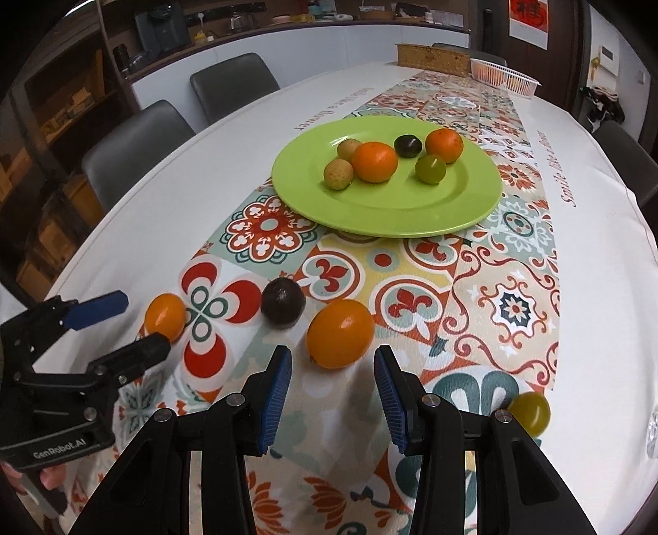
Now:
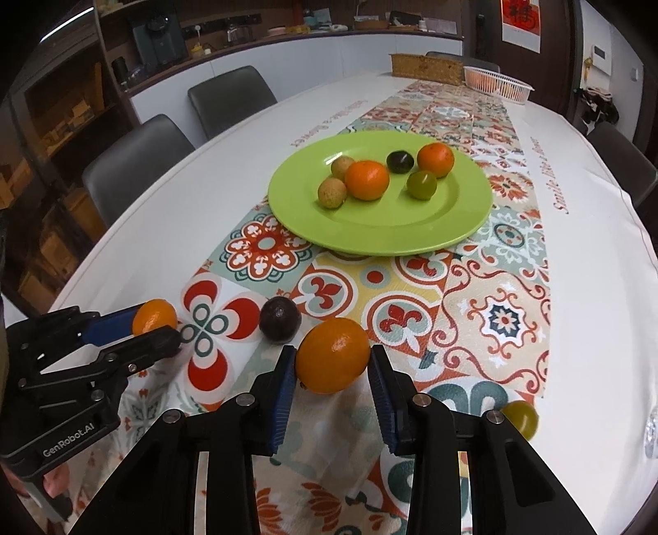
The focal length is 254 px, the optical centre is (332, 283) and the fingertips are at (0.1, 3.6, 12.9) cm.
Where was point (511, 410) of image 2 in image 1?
[522, 401]
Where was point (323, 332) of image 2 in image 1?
[328, 317]
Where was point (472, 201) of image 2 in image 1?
[481, 187]
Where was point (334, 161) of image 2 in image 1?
[341, 143]
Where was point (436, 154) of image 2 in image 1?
[444, 139]
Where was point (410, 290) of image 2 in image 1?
[419, 274]
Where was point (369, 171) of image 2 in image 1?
[377, 153]
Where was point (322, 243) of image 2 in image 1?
[328, 224]
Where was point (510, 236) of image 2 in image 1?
[519, 225]
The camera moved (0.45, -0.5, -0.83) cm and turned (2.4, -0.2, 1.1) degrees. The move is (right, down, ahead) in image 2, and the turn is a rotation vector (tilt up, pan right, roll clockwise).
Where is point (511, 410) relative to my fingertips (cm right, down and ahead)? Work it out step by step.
Match in image 1: (522, 401)
Lens distortion: too large to triangulate
Depth ≈ 9.7 cm
Right of the camera ≈ 9.4 cm
Down from the camera ≈ 6.7 cm
From the fingertips = (right, down, depth) − fingertips = (9.4, 6.7, 9.7) − (0.1, 3.6, 12.9) = (9.3, 3.1, -3.2) cm
Between the fingers? no
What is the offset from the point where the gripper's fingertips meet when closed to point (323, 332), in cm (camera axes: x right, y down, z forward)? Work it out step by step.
Match in image 1: (328, 317)
Lens distortion: small
Corrected for the turn = (328, 317) rotated by (-2.4, 0.2, -1.1) degrees = (330, 328)
Shift in x = 330 − 323 = 7 px, too small to triangulate
Depth ≈ 11.4 cm
Right of the camera = (x − centre x) × depth / focal length = (323 − 332) × 11.4 / 254 = -0.4 cm
Down from the camera = (y − centre y) × depth / focal length = (332 − 283) × 11.4 / 254 = 2.2 cm
From the fingertips = (right, down, depth) − fingertips = (-0.4, 2.2, 11.4) − (0.1, 3.6, 12.9) = (-0.5, -1.4, -1.5) cm
Between the fingers? maybe
